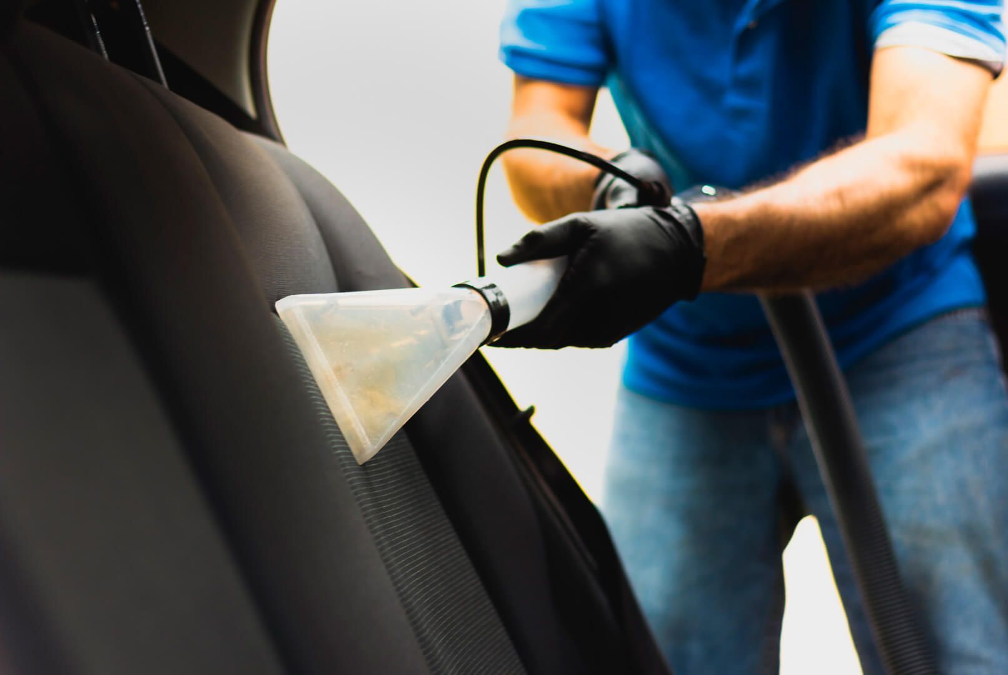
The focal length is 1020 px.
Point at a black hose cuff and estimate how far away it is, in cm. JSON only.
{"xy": [494, 305], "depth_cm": 67.8}
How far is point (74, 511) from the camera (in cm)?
45.4
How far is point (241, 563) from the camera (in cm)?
49.1
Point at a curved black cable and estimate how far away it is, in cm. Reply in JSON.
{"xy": [536, 146], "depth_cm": 81.0}
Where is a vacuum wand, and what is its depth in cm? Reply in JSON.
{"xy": [405, 343], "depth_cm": 62.6}
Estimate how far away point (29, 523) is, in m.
0.44
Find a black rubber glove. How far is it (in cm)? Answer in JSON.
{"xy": [610, 274], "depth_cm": 81.6}
